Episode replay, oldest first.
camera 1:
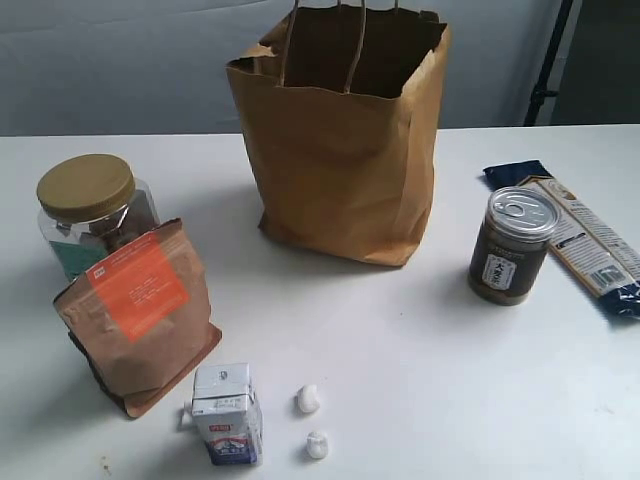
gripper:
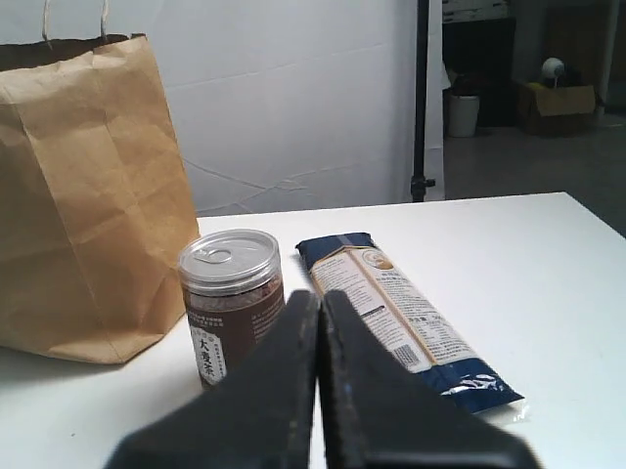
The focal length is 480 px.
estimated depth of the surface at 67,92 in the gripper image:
366 millimetres
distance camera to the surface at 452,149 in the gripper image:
3538 millimetres
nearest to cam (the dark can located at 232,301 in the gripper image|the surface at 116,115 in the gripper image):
The dark can located at 232,301 in the gripper image
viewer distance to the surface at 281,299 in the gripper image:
373 millimetres
